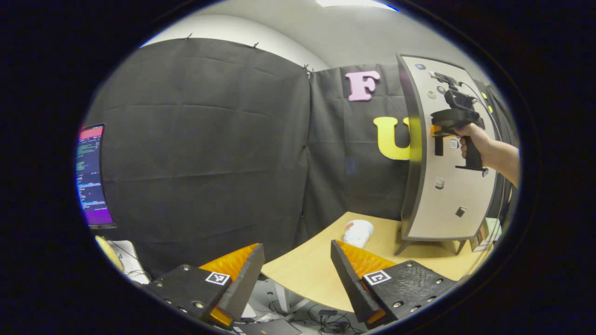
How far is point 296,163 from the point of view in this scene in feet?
3.751

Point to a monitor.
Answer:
[91,174]

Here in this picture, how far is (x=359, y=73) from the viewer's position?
0.912 m

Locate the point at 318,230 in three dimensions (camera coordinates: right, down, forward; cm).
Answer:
(18.6, 61.1, 121.8)

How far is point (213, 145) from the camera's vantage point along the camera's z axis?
721mm

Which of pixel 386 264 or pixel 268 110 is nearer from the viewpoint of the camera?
pixel 386 264

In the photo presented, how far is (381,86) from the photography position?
83.1 centimetres

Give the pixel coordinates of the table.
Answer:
[316, 274]

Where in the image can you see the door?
(449,186)

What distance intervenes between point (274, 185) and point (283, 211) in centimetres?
24.7

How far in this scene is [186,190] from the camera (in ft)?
2.046

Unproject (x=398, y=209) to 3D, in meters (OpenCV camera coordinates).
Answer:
(0.692, 0.305, 0.811)

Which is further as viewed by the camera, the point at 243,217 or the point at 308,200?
the point at 308,200

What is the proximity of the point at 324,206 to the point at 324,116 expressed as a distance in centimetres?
84.5

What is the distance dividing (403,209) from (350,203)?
0.471 m

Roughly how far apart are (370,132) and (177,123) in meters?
1.198

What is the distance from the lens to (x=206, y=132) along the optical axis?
0.683 m

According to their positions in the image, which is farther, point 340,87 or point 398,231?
point 340,87

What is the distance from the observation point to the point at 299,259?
50.0 cm

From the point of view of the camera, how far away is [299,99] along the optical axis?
1.128m
